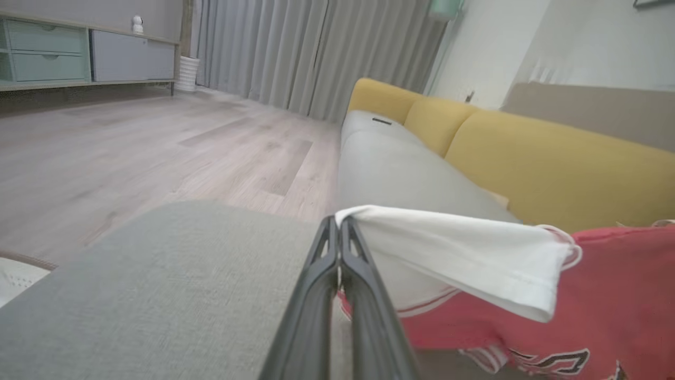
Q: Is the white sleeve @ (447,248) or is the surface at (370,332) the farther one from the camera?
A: The white sleeve @ (447,248).
